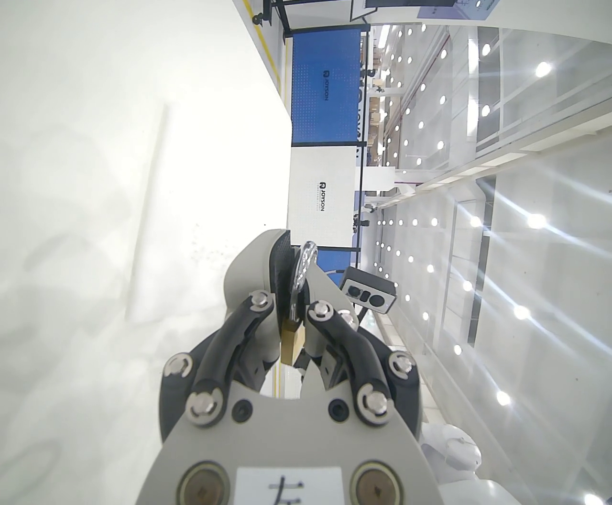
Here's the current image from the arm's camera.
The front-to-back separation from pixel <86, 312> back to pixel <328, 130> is 279 cm.
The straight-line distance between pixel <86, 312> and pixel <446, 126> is 764 cm.
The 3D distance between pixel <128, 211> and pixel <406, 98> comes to 875 cm.
